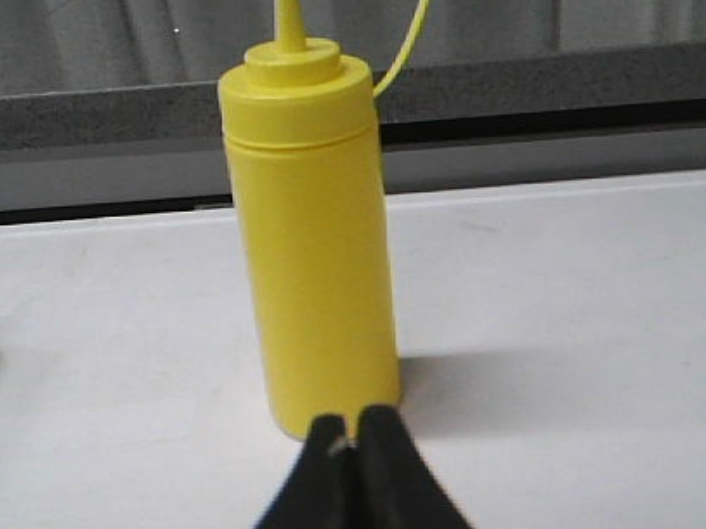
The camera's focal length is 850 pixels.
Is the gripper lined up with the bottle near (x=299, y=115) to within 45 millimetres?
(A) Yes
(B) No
(A) Yes
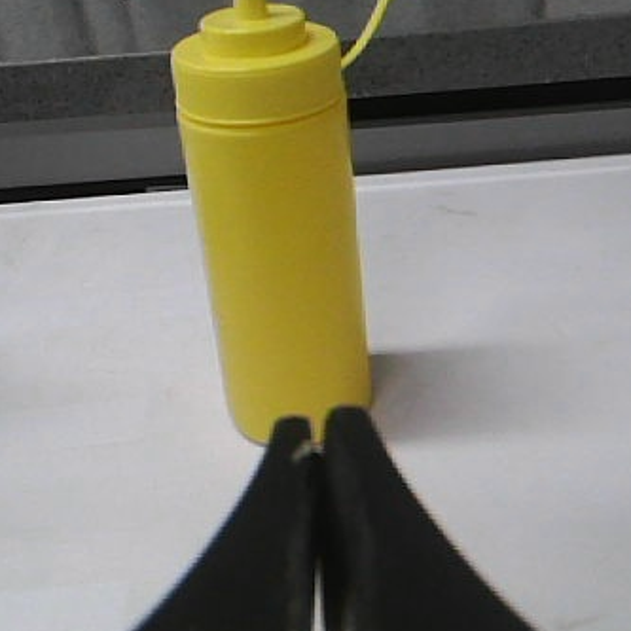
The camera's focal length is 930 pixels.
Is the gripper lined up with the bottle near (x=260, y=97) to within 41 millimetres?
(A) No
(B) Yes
(B) Yes
